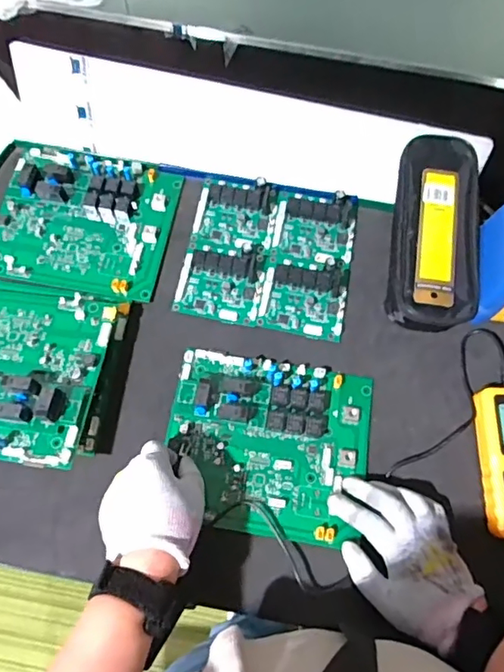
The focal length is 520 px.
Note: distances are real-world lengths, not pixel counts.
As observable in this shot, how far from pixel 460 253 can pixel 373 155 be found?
0.391m

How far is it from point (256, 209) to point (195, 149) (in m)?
0.414

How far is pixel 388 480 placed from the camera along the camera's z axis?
50.2 cm

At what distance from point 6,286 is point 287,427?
1.116 ft

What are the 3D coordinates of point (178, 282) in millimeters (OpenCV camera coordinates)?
(-82, -60, 580)

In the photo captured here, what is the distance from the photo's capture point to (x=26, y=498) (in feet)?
1.632

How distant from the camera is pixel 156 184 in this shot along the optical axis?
625mm

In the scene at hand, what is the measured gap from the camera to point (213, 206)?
2.009ft

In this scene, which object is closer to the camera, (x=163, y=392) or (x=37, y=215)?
(x=163, y=392)

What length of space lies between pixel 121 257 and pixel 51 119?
532 millimetres

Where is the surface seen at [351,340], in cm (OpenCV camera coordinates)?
(11.0, 0.5, 56.9)

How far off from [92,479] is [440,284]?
407 millimetres

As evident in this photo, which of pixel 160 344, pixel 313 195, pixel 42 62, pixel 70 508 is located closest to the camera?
pixel 70 508

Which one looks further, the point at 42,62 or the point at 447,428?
the point at 42,62

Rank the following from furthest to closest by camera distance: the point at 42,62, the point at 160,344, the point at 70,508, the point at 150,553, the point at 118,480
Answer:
the point at 42,62, the point at 160,344, the point at 70,508, the point at 118,480, the point at 150,553

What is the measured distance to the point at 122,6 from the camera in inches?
32.76

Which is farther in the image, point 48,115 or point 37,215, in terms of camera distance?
point 48,115

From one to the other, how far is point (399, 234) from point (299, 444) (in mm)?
257

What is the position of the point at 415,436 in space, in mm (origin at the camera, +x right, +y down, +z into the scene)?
(165, 101, 522)

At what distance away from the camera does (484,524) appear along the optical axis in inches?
19.66

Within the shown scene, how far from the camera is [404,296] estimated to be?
0.549m

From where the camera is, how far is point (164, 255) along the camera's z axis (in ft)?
1.937

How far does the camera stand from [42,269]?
0.580 metres
